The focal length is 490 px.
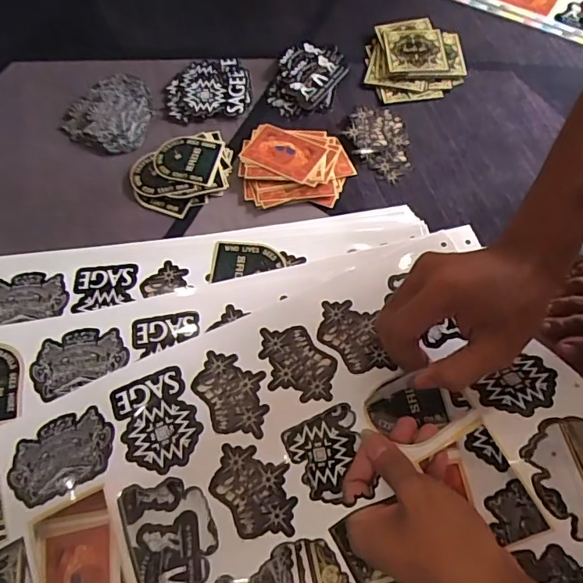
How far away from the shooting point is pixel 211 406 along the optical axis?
0.377 m

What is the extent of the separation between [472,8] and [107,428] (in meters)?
0.617

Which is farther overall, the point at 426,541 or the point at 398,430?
the point at 398,430

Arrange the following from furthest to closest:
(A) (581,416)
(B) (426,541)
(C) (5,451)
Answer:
1. (C) (5,451)
2. (A) (581,416)
3. (B) (426,541)

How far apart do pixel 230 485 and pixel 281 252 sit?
0.659ft

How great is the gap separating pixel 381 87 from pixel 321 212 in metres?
0.181

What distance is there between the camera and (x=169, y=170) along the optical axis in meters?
0.504

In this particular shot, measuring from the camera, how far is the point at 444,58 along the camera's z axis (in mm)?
555

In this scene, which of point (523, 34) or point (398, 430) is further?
point (523, 34)

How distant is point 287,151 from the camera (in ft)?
1.667

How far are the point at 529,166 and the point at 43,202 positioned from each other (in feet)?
1.661

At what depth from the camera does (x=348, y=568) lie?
12.11 inches

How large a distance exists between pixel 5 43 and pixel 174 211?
0.385 metres

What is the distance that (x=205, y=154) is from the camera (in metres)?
0.518

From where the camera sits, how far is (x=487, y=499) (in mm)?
352

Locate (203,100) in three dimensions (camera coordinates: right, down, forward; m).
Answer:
(-0.098, -0.214, 0.545)

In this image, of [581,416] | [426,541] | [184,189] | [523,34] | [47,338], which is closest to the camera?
[426,541]

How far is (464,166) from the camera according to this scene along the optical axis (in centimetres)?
50.0

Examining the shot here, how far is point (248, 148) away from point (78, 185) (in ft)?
0.612

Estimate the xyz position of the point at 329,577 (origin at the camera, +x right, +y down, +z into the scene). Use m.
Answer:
(0.026, 0.198, 0.336)

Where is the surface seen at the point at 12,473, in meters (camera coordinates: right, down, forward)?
(-0.204, 0.133, 0.357)

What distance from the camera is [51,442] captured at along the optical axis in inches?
14.43
